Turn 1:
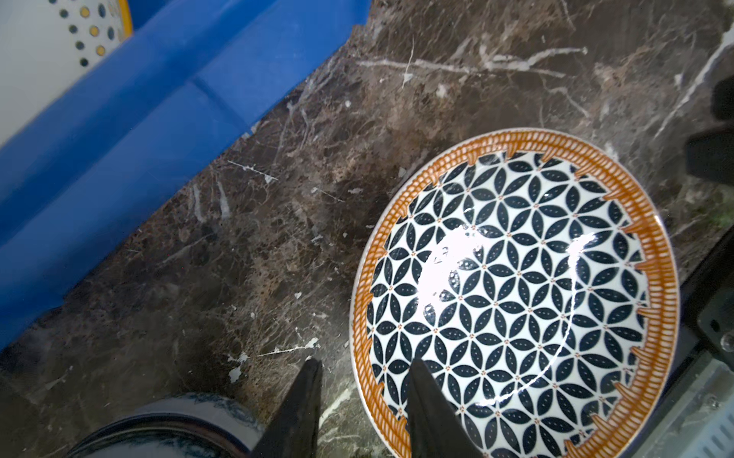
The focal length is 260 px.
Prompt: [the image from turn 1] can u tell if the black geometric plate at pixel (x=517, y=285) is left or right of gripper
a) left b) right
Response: b)

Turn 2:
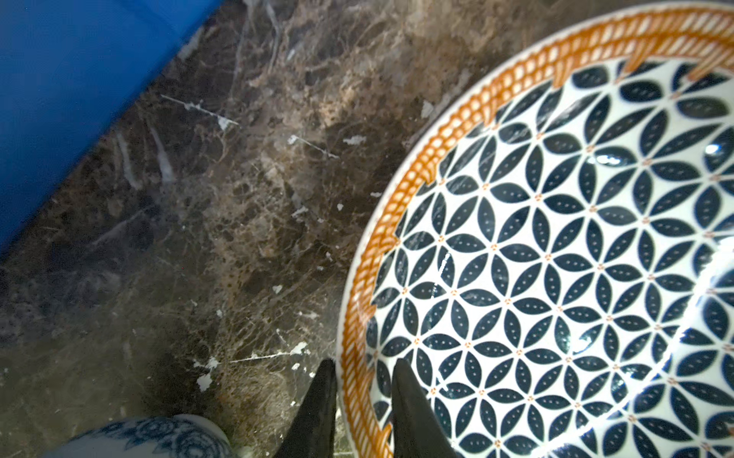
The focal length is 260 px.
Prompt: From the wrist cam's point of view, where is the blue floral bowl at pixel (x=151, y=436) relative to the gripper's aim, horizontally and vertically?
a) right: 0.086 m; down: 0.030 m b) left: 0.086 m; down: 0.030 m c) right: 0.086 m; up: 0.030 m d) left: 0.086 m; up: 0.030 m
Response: b)

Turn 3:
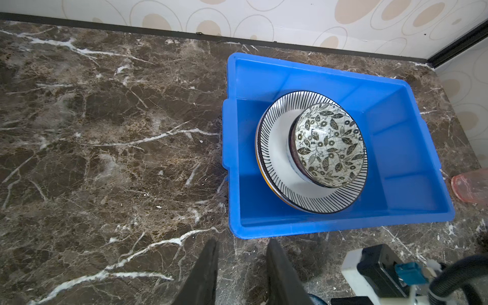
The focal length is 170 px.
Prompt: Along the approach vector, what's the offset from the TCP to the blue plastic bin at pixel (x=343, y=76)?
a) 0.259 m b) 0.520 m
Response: a)

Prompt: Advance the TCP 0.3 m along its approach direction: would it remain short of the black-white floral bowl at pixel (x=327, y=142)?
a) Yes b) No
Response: b)

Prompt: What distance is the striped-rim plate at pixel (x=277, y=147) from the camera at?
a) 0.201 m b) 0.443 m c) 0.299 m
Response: c)

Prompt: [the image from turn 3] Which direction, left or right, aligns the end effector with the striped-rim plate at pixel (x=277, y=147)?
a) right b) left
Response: a)

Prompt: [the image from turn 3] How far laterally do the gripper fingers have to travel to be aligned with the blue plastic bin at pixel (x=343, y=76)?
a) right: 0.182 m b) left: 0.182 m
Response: a)

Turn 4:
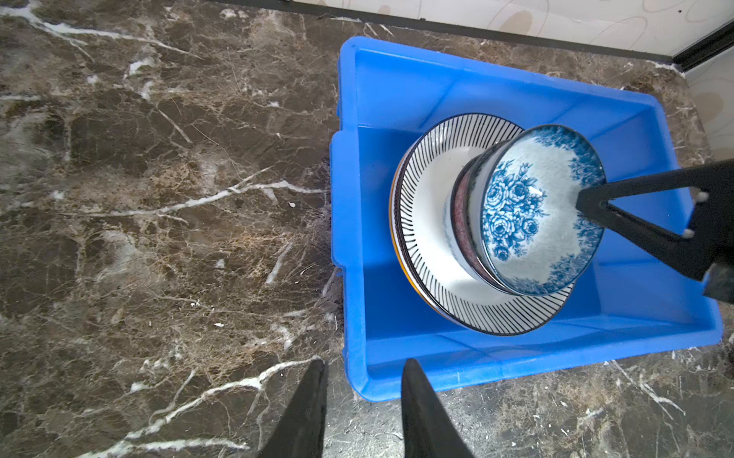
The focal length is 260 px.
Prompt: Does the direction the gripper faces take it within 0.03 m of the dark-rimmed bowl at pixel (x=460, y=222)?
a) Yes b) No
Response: b)

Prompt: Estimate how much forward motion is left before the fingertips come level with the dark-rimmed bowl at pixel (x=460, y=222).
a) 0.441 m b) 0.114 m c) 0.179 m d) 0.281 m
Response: b)

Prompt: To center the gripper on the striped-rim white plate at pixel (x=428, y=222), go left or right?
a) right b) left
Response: a)

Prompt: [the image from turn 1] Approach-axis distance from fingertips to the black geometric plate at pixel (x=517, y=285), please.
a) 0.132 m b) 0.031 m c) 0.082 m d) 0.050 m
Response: c)

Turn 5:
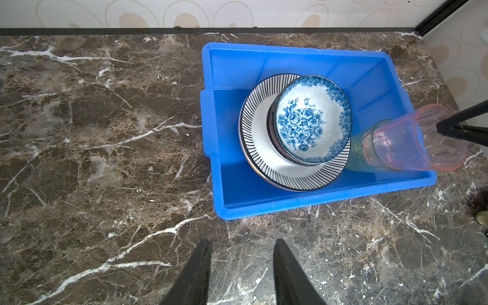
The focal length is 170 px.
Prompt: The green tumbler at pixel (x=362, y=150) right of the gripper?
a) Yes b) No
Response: a)

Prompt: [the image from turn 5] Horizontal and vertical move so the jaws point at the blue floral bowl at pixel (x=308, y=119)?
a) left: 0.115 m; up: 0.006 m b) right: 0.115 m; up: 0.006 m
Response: b)

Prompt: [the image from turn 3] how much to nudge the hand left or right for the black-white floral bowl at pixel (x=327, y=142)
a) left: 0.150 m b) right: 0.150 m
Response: b)

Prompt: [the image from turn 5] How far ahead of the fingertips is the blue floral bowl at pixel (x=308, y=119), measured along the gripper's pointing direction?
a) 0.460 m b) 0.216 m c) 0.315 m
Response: b)

